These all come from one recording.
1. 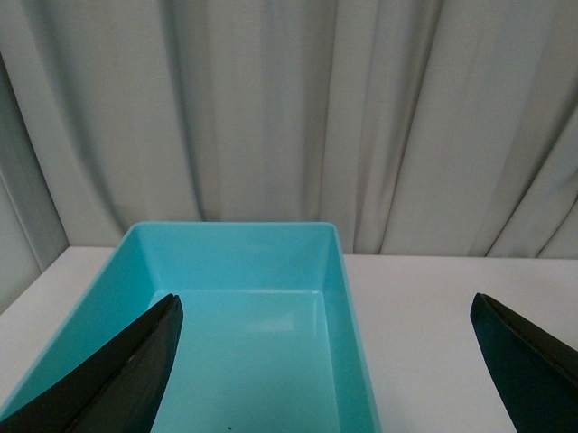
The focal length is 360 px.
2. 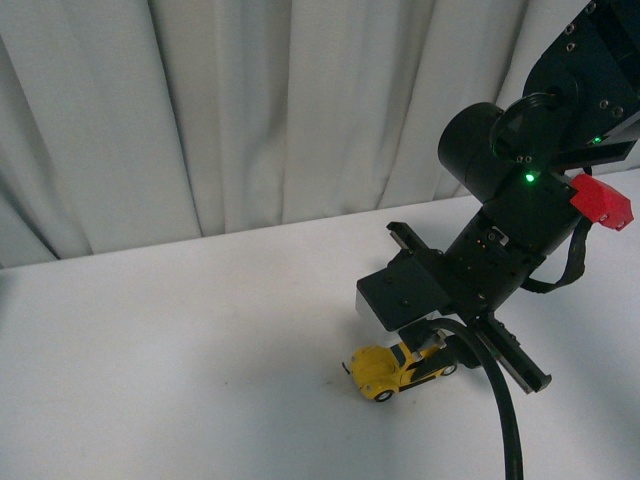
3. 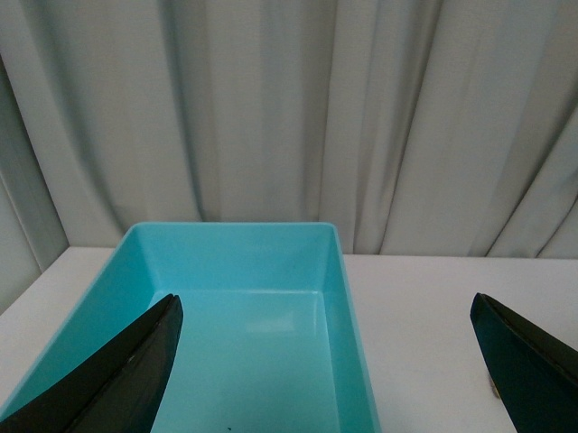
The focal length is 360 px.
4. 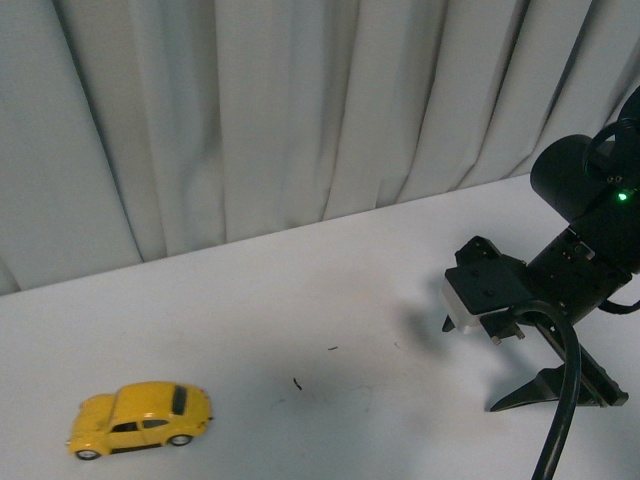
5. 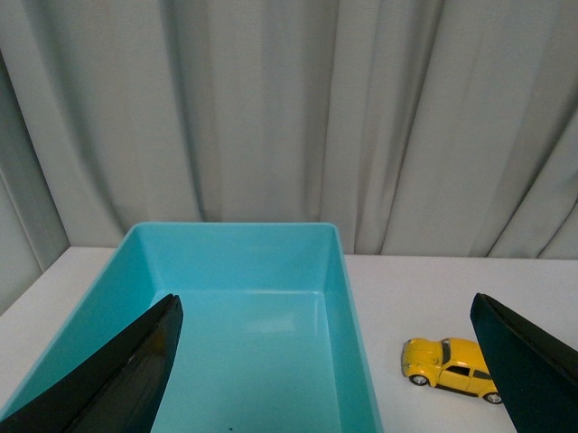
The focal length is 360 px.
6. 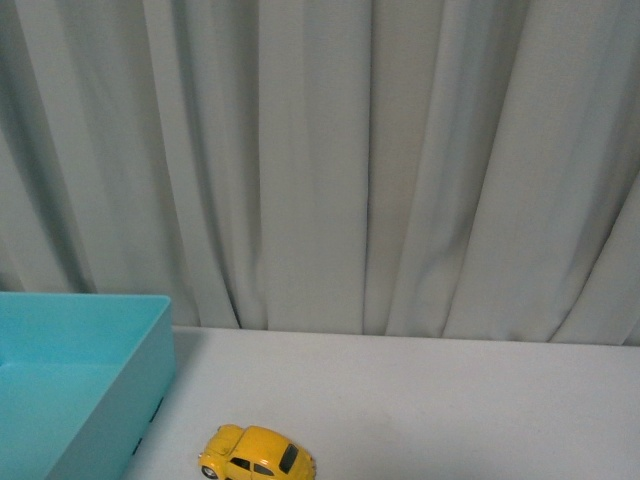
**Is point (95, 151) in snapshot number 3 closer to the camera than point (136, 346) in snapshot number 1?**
No.

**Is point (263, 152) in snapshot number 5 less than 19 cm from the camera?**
No.

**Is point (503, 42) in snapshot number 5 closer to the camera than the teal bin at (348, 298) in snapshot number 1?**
No.

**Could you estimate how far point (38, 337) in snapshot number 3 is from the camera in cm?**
41.1 cm.

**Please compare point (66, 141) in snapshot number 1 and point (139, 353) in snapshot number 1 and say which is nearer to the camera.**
Point (139, 353) in snapshot number 1.

